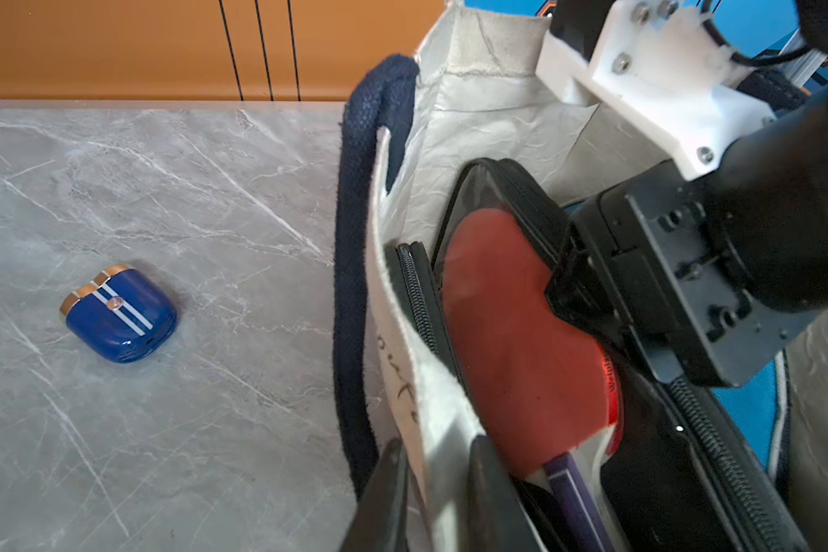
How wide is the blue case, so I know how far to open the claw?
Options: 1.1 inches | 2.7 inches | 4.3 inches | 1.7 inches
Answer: 2.7 inches
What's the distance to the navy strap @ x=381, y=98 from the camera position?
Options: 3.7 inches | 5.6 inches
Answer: 5.6 inches
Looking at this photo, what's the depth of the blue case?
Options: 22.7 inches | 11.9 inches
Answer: 11.9 inches
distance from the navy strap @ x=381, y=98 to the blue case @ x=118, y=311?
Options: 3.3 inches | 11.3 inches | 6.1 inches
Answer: 11.3 inches
